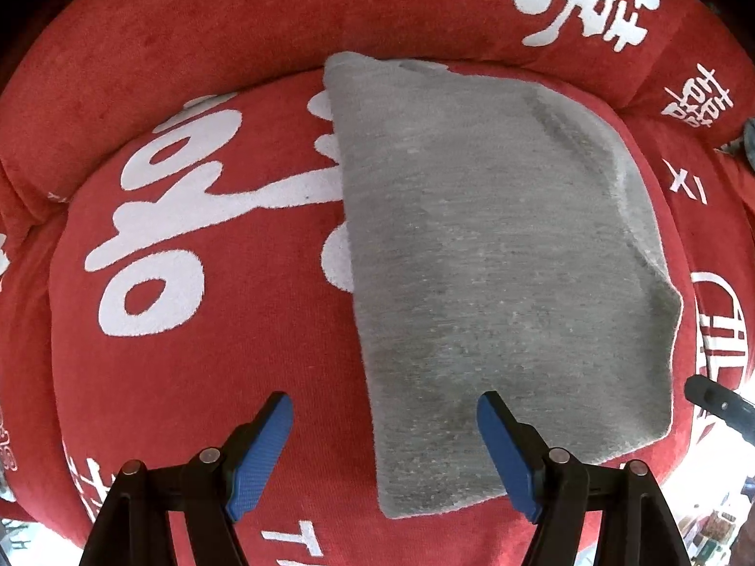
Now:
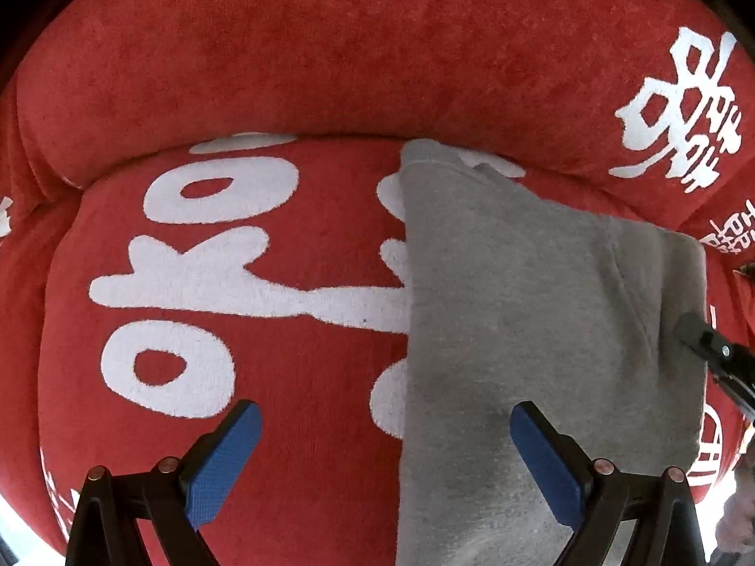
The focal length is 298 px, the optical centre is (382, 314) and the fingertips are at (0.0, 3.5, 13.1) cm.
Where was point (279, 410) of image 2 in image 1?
[243, 292]
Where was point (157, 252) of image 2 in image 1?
[135, 210]
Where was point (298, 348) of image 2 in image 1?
[253, 237]
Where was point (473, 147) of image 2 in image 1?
[389, 57]
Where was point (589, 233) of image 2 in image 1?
[518, 90]
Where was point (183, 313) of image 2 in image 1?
[160, 244]
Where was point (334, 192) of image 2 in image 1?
[271, 117]
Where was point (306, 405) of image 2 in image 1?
[265, 282]
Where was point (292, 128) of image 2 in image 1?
[228, 82]
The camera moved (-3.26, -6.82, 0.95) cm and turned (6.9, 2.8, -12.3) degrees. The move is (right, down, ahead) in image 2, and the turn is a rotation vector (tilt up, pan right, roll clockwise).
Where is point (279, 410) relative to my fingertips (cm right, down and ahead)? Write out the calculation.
In image 1: (243, 292)
Lens distortion: too large to triangulate
Depth ≈ 15.9 cm
Right of the camera ≈ -6.0 cm
Down from the camera ≈ 5.5 cm
From the fingertips = (right, down, depth) - fingertips = (-6.0, 5.5, 15.9) - (0.0, 3.5, 13.1) = (-6.0, 2.0, 2.8) cm
Between the fingers? no
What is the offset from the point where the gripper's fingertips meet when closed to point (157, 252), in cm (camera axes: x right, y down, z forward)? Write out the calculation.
In image 1: (135, 210)
Lens distortion: too large to triangulate
Depth ≈ 17.4 cm
Right of the camera ≈ -17.1 cm
Down from the camera ≈ -4.7 cm
From the fingertips = (right, down, depth) - fingertips = (-17.1, -4.7, 17.4) - (0.0, 3.5, 13.1) = (-17.1, -8.2, 4.3) cm
Between the fingers? no
